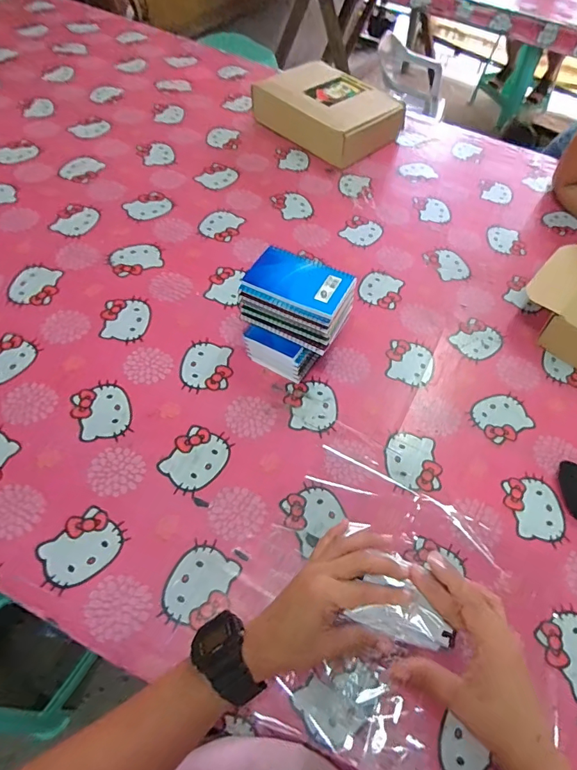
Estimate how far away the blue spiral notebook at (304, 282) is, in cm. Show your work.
Edges: (251, 266), (343, 303)
True size ≈ 13.2 cm
Size in the image = √((343 − 251)² + (303 − 266)²) = 99 px
Focal length ≈ 430 px
Distance from the camera = focal length × true size ÷ size in the image = 430 × 13.2 ÷ 99 = 57.3 cm
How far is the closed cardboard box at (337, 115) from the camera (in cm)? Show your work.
Edges: (264, 79), (392, 142)
True size ≈ 32.3 cm
Size in the image = √((392 − 264)² + (142 − 79)²) = 143 px
Distance from the camera = focal length × true size ÷ size in the image = 430 × 32.3 ÷ 143 = 97.1 cm
